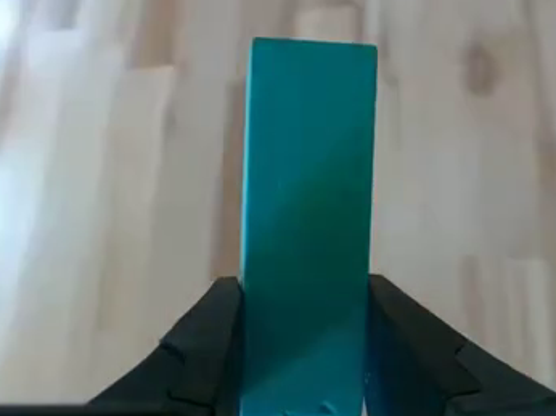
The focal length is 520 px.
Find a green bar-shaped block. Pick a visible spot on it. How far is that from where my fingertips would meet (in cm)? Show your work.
Where the fingertips would meet: at (300, 306), depth ~ 11.0 cm
Green bar-shaped block: at (310, 76), depth ~ 9.6 cm
Ahead = object depth - fingertip depth = 9.6 - 11.0 = -1.4 cm
Right of the fingertips ~ 0.1 cm
Down from the fingertips ~ -4.5 cm
Distance = sqrt(ahead**2 + right**2 + down**2) = sqrt((-1.4)**2 + 0.1**2 + (-4.5)**2) = 4.7 cm
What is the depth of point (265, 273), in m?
0.10
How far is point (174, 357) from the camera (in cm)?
7.0
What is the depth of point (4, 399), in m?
0.32
